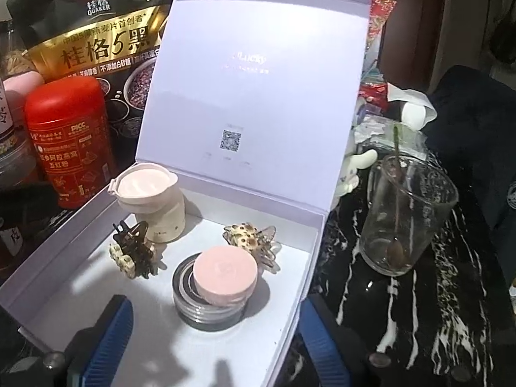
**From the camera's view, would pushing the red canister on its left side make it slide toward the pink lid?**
Yes.

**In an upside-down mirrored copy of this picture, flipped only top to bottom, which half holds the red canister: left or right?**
Left.

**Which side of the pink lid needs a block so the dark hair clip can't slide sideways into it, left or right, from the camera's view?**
Left.

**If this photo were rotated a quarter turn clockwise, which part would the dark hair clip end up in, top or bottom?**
Top.

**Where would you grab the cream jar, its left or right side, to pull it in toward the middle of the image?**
Right.

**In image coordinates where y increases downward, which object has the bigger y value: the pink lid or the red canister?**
The pink lid.

